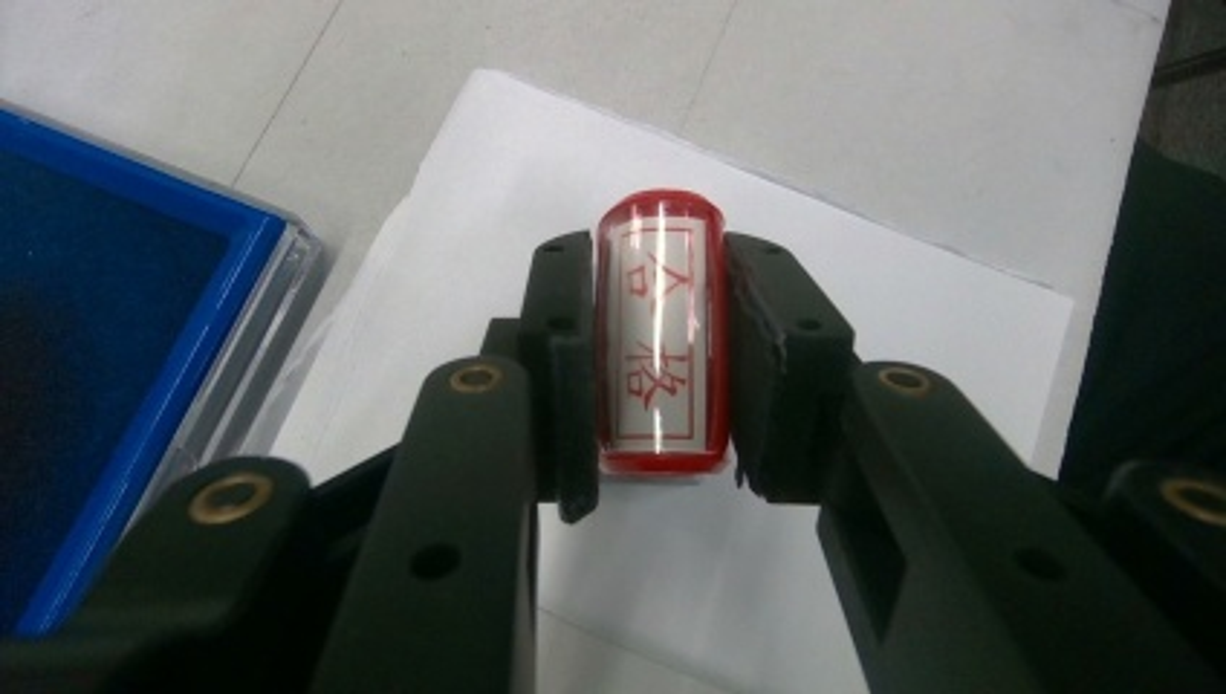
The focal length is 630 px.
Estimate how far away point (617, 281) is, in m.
0.105
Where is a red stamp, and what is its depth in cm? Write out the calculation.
Pixel: (657, 339)
Endpoints: (658, 189), (665, 472)
Span in pixels = √((665 − 658)² + (472 − 189)²) = 283 px
Actual span ≈ 4.7 cm
Depth = focal length × actual span ÷ span in pixels = 630 × 4.7 ÷ 283 = 10.5 cm
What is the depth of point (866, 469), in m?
0.073
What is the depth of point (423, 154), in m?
0.148
